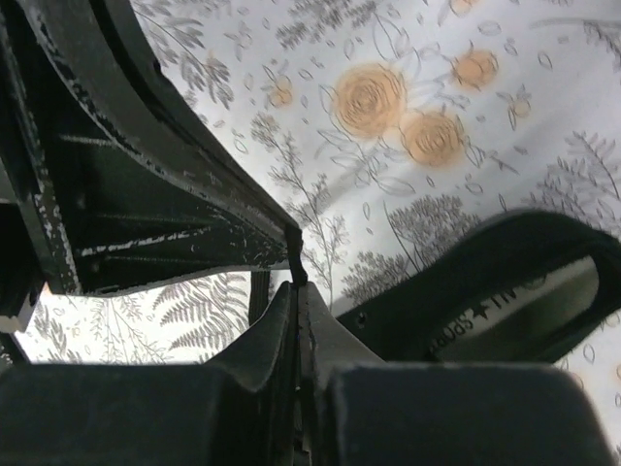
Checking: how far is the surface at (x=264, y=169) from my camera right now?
Roughly 254 mm
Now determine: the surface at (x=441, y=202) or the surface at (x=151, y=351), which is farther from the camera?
The surface at (x=151, y=351)
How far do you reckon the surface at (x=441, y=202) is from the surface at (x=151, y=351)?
Roughly 221 mm
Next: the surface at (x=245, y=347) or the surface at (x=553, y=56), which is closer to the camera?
The surface at (x=245, y=347)
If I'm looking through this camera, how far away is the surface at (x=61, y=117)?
Roughly 100 mm
